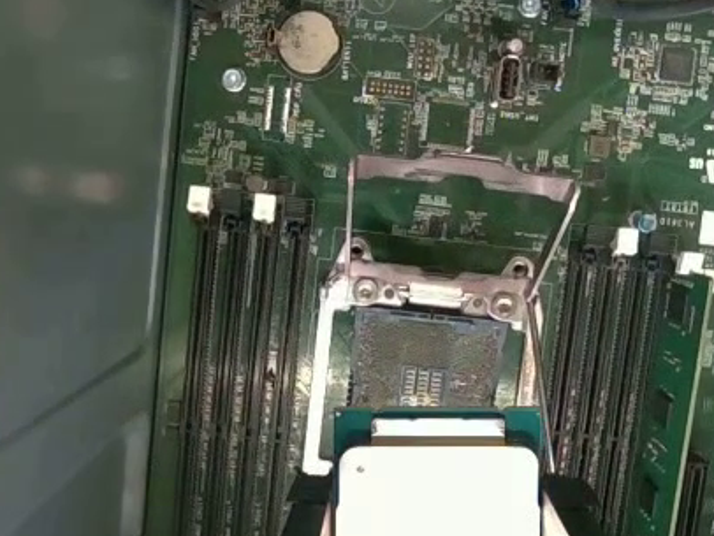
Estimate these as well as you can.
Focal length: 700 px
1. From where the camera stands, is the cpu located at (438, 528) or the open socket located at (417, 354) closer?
The cpu is nearer.
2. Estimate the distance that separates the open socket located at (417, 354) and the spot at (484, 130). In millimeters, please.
roughly 79 millimeters
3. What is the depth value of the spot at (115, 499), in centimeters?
Maybe 23.5 centimeters.
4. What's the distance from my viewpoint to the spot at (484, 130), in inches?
It's roughly 9.1 inches from the lens.
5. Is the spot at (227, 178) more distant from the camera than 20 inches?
No
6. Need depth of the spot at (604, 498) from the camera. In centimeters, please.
That's 24.3 centimeters.
